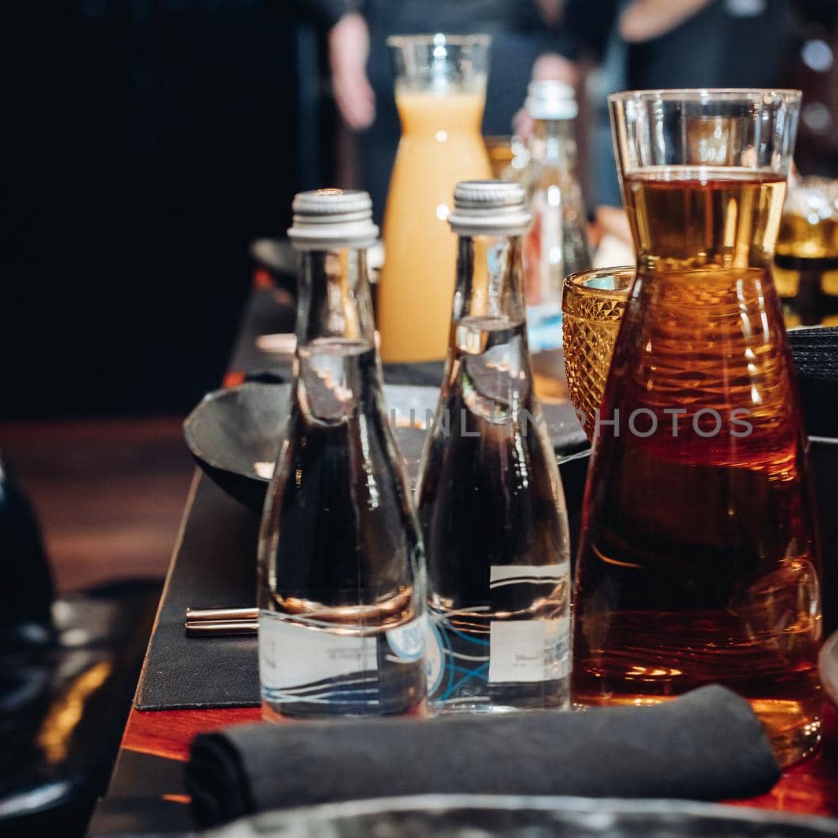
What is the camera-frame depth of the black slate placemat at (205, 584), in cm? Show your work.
Edge pixels: (197, 468), (196, 709)
Physical size across the line of sight ≈ 13.7 cm
Size in the image = √((197 − 196)² + (709 − 468)²) = 241 px
Focal length ≈ 1290 px
Distance = focal length × physical size / size in the image = 1290 × 13.7 / 241 = 73.3 cm
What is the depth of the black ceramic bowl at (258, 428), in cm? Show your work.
Edge pixels: (188, 448), (581, 428)
Physical size across the line of sight ≈ 26.3 cm
Size in the image = √((581 − 188)² + (448 − 428)²) = 394 px
Distance = focal length × physical size / size in the image = 1290 × 26.3 / 394 = 86.1 cm
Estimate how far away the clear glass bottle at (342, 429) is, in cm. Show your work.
Edge pixels: (342, 189), (342, 719)
Physical size across the line of sight ≈ 21.5 cm
Size in the image = 719 − 189 = 530 px
Distance = focal length × physical size / size in the image = 1290 × 21.5 / 530 = 52.3 cm
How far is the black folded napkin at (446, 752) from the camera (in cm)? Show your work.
Edge pixels: (184, 771), (768, 741)
Physical size across the line of sight ≈ 20.9 cm
Size in the image = √((768 − 184)² + (771 − 741)²) = 585 px
Distance = focal length × physical size / size in the image = 1290 × 20.9 / 585 = 46.1 cm
